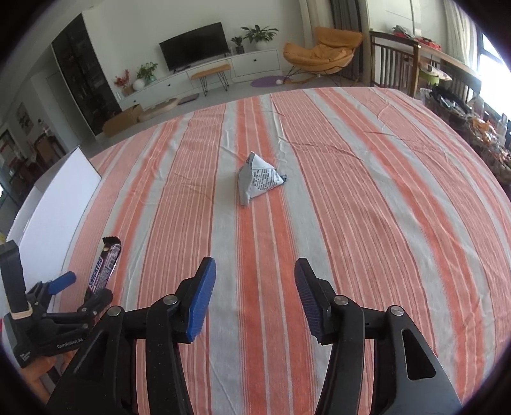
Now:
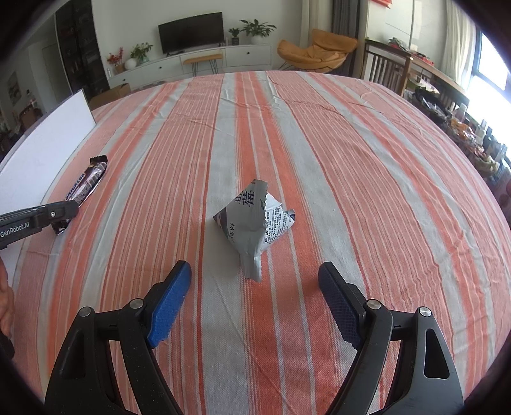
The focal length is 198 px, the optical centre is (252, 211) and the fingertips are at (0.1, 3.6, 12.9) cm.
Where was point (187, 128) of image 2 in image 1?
[186, 199]
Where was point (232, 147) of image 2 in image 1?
[232, 233]
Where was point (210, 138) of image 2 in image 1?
[210, 219]
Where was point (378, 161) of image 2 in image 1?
[397, 232]
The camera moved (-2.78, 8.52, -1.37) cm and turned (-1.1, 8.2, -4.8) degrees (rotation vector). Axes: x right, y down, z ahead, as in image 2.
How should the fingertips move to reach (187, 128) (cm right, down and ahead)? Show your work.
Match in image 1: (186, 199)
Lens distortion: too large to triangulate
Depth by eye ≈ 24.2 cm
Right of the camera ≈ -8.8 cm
Down from the camera ≈ -11.4 cm
Offset = (right, down, depth) − fingertips = (-8.8, -11.4, 24.2) − (0.1, 3.6, 12.9) = (-8.9, -15.0, 11.3) cm
Between the fingers? no
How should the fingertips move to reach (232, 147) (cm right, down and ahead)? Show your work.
Match in image 1: (232, 233)
Lens distortion: small
Without the rotation = (232, 233) rotated by (1.1, -8.2, 4.8) degrees = (201, 227)
Disparity in y = 227 − 147 = 80 px
Pixels from centre = 227 − 211 = 16 px
Depth = (focal length × move down − pixels from centre × move ahead) / disparity = (198 × 8.52 − 16 × (-1.37)) / 80 = (1686.96 − (-21.92)) / 80 = 1708.88 / 80 = 21.4 cm
Right of the camera ≈ -2.3 cm
Down from the camera ≈ -7.2 cm
Offset = (right, down, depth) − fingertips = (-2.3, -7.2, 21.4) − (0.1, 3.6, 12.9) = (-2.4, -10.8, 8.5) cm
Between the fingers? no
